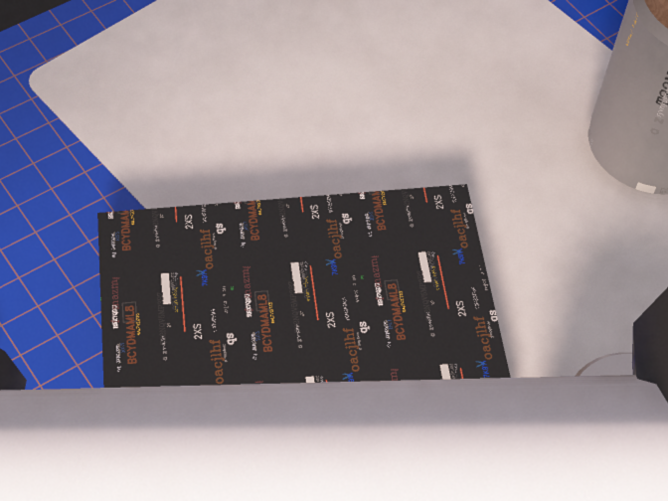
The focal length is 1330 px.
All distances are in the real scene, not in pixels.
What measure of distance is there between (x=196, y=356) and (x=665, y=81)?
0.956 ft

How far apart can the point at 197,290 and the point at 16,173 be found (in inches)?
6.05

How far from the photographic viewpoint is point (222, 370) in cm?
68.7

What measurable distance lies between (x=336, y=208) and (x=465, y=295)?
0.294 ft

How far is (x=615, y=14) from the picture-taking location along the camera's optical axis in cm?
88.3

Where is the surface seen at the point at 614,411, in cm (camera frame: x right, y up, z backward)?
(5.5, -3.1, -26.0)

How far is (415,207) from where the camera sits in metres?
0.750

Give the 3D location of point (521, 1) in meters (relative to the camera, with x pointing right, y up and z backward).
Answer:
(0.125, 0.166, -0.884)

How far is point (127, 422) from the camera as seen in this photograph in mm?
304

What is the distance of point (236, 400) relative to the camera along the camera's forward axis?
301 mm

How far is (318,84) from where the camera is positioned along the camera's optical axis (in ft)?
2.742

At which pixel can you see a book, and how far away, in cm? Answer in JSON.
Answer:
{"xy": [298, 291], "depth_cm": 71.6}

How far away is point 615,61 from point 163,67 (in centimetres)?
28.1

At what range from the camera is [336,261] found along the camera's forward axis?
72.8 cm

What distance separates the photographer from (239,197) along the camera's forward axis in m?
0.785
